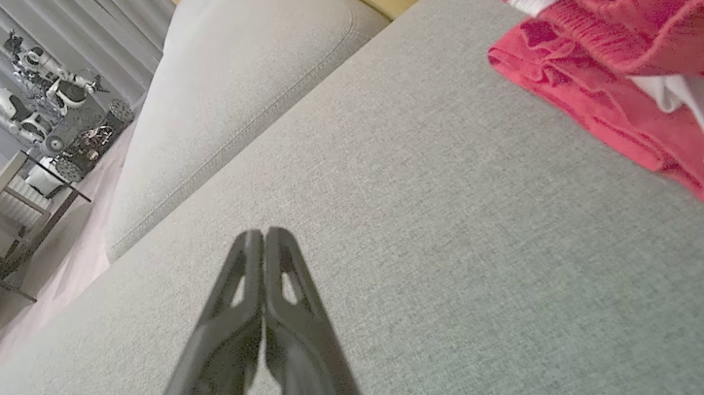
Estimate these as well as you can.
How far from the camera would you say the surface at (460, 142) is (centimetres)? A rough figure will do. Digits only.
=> 26
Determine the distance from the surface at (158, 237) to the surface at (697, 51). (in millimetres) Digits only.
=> 420
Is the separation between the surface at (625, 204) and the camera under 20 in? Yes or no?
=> yes
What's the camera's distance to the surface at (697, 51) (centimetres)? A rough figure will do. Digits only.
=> 16
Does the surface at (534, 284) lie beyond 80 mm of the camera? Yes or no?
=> yes
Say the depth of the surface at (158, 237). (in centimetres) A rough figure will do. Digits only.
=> 45
